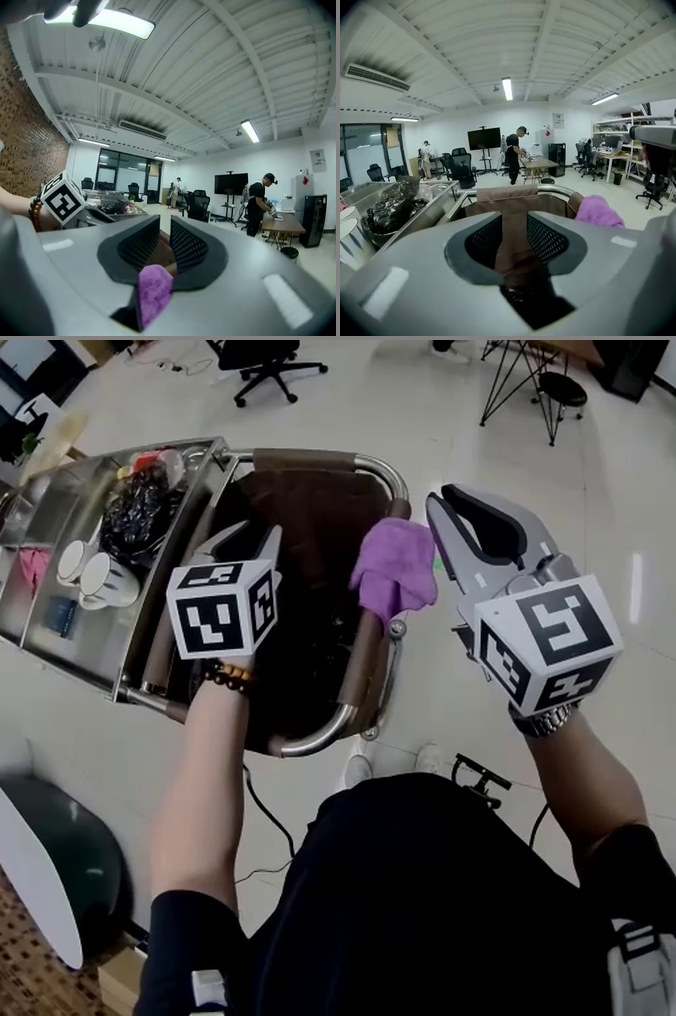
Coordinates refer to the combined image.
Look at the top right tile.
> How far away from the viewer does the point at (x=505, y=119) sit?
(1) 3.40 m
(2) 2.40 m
(1)
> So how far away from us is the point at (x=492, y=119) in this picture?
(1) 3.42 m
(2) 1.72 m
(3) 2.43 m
(1)
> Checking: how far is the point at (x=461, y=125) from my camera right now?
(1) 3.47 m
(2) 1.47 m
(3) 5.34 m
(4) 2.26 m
(1)
